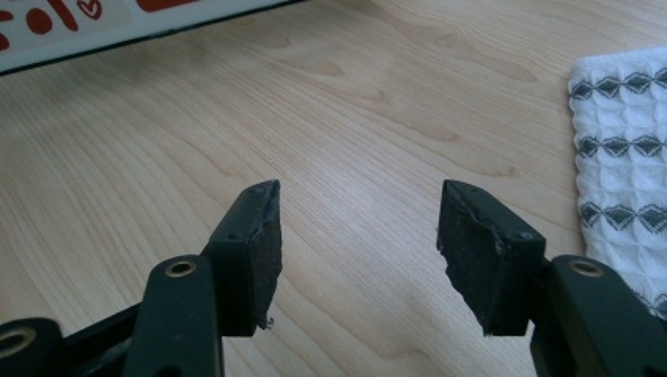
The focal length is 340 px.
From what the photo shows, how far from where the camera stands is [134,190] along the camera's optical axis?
0.204 metres

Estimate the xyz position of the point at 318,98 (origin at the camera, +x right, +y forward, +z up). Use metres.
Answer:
(-0.009, 0.210, 0.055)

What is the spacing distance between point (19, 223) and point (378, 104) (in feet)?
0.756

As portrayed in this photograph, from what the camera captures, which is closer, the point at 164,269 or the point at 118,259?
the point at 164,269

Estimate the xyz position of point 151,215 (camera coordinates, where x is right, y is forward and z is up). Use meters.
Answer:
(-0.103, 0.194, -0.016)

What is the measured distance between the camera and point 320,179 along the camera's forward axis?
184mm

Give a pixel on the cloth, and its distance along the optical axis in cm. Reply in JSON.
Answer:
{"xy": [622, 157], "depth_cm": 14.9}

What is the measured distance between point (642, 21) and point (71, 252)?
1.147 ft

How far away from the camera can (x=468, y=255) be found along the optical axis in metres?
0.084

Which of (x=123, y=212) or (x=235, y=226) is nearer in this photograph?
(x=235, y=226)

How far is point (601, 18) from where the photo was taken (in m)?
0.199

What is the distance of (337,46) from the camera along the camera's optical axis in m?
0.227

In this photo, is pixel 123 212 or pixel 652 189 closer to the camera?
pixel 652 189

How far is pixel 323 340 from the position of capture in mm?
148

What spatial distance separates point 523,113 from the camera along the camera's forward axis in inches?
7.09

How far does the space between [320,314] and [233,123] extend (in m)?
0.128

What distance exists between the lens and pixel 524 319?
7.4 centimetres

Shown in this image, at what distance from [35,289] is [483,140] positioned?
0.836 ft
